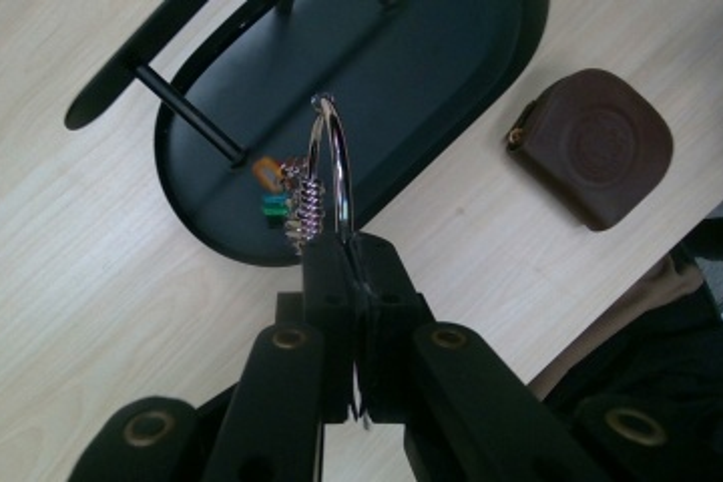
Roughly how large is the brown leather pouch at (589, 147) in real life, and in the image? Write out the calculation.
Real size ≈ 8.8 cm
Opposite edges: (550, 187), (641, 96)
Size in pixels = √((641 - 550)² + (187 - 96)²) = 129 px
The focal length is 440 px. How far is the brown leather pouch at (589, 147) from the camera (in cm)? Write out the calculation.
Distance = focal length · real size / size in pixels = 440 · 8.8 / 129 = 30.0 cm
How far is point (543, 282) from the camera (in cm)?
34.5
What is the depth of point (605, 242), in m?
0.35
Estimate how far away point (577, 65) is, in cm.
32.4
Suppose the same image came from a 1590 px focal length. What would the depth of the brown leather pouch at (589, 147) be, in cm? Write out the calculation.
Distance = focal length · real size / size in pixels = 1590 · 8.8 / 129 = 108.5 cm
